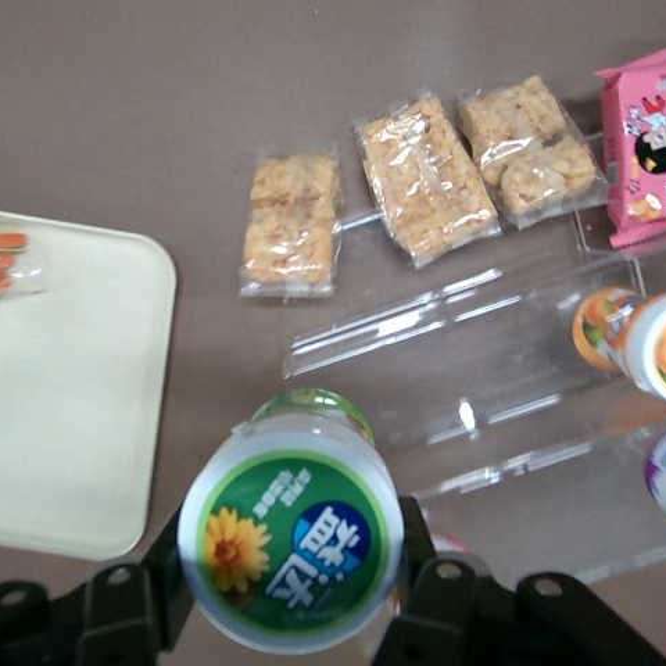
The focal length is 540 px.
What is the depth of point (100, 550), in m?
0.445
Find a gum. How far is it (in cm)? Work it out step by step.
Pixel: (292, 539)
Endpoints: (190, 588), (390, 479)
Size in the image = √((390 − 190)² + (588 − 479)²) = 228 px
True size ≈ 5.4 cm
Distance from the camera = focal length × true size / size in the image = 540 × 5.4 / 228 = 12.8 cm
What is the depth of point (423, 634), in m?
0.080
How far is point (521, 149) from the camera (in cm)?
36.8
